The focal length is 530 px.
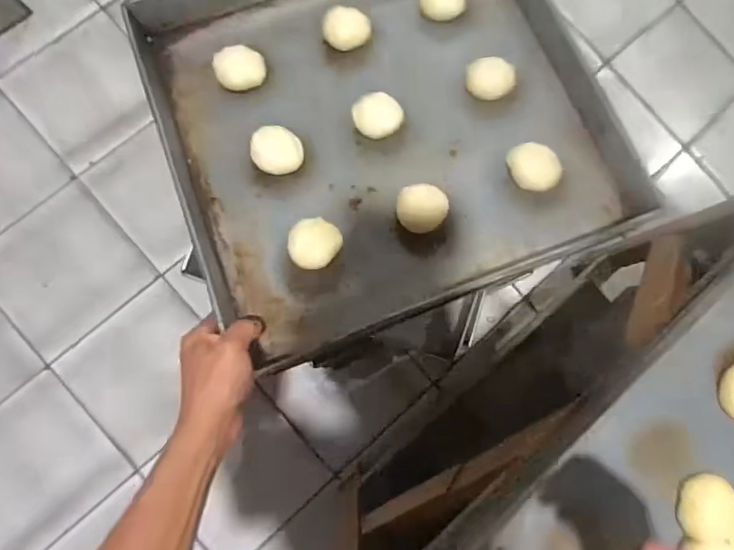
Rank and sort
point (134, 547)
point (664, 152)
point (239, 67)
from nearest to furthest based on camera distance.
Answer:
point (134, 547)
point (239, 67)
point (664, 152)

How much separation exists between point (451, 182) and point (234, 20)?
33.7 centimetres

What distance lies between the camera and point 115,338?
4.247ft

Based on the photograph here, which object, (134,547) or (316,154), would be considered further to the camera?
(316,154)

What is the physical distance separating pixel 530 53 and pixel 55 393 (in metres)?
1.211

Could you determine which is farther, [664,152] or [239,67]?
[664,152]

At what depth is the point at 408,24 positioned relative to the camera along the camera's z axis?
0.677m

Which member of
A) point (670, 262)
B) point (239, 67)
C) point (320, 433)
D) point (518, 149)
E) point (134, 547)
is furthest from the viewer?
point (320, 433)

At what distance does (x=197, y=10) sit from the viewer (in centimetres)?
65.1

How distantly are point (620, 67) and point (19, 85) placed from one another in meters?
1.561

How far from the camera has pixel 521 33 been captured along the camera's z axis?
0.632 meters

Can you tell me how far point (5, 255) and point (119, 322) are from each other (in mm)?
294

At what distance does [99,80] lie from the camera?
51.37 inches

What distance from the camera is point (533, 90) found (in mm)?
605

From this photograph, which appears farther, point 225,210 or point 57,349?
point 57,349

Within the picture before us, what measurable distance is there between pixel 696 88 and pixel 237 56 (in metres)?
1.431

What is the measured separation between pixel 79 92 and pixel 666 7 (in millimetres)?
1556

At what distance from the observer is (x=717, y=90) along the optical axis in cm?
145.0

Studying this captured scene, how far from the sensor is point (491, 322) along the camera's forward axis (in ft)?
4.230

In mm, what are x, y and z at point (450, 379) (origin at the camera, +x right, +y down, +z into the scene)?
(202, 246, 1246)

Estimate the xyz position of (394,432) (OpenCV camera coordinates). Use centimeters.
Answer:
(6.9, 36.7, 124.6)

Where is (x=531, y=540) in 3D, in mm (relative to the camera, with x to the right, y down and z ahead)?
(157, 250, 495)

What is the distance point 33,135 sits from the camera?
138.0cm
